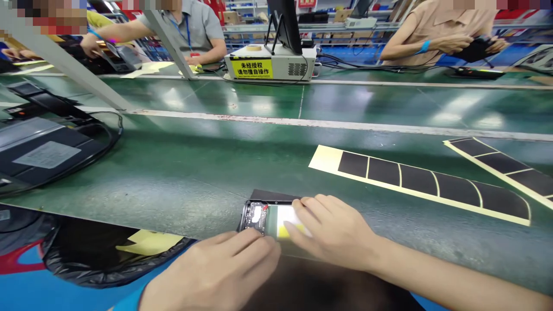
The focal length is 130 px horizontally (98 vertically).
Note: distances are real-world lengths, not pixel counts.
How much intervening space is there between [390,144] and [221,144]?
47.1 cm

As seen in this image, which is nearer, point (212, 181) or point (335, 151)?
point (212, 181)

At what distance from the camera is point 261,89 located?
0.80 m

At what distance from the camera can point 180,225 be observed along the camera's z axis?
243 millimetres

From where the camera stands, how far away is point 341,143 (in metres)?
0.37

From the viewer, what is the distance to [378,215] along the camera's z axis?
24.6 centimetres

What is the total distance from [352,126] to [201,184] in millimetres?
479

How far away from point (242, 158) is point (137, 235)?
0.71 meters

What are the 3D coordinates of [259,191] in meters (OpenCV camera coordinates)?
(-0.032, 0.098, 0.276)

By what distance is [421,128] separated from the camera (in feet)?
1.37

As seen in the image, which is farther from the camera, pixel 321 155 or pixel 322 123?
pixel 322 123

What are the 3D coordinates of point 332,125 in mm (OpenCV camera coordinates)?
(183, -131, 435)

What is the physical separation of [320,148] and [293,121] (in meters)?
0.17

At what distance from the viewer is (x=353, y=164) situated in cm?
32.4

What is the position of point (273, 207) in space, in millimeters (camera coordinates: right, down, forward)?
(-3, 112, 217)

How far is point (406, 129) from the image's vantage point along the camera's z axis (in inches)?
16.31

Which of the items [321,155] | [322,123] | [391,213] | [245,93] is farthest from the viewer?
[245,93]

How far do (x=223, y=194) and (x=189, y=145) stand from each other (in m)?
0.23

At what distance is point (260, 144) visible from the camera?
374mm

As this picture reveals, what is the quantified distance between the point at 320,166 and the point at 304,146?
0.280 feet

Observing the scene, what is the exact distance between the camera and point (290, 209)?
0.21 metres

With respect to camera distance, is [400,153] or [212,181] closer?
[212,181]

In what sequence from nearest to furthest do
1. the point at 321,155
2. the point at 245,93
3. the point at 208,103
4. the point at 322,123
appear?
the point at 321,155
the point at 322,123
the point at 245,93
the point at 208,103
